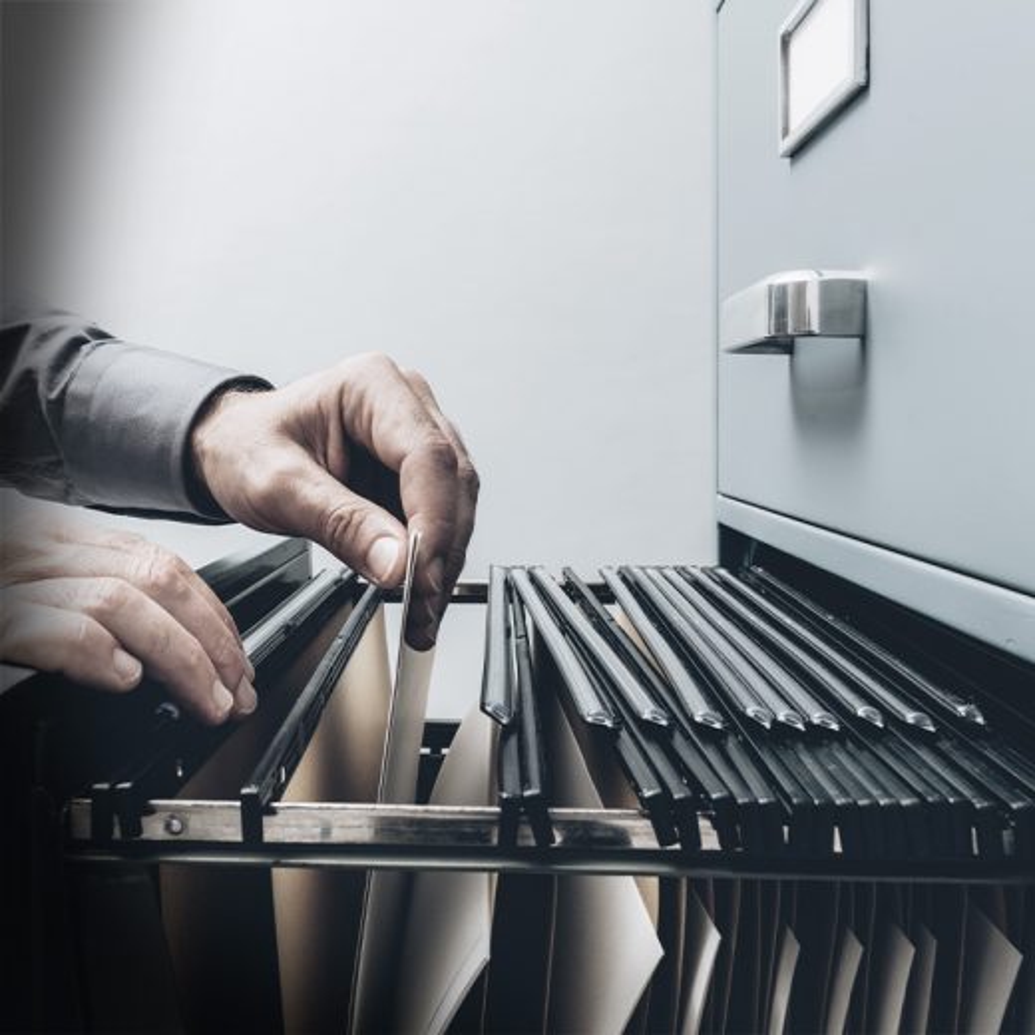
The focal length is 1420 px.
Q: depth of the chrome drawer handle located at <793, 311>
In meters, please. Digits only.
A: 0.628
